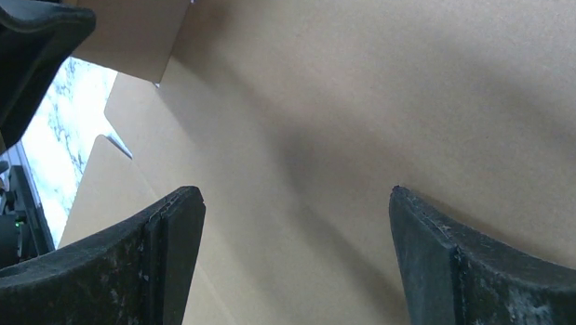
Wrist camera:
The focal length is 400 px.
Operator: Compute the depth of the surface at (92, 14) in camera coordinates. Spell it out.
Robot: Twenty centimetres
Operator: Identify whichever of the surface at (429, 280) and the surface at (478, 304) lies farther from the camera.
Robot: The surface at (429, 280)
Operator: The surface at (266, 227) closer than the surface at (502, 160)? Return a boolean.
Robot: False
Operator: Pick the farther one: the surface at (380, 322) or the surface at (488, 33).
Robot: The surface at (380, 322)
Operator: What's the length of the vector from the surface at (266, 227) to the surface at (380, 322)? Spell it out.
Robot: Seven centimetres
